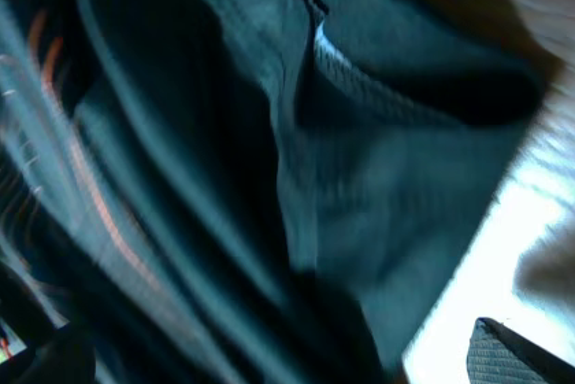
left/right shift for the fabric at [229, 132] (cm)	left by 1.4
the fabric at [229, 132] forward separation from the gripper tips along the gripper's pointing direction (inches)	1.9
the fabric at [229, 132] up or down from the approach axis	up
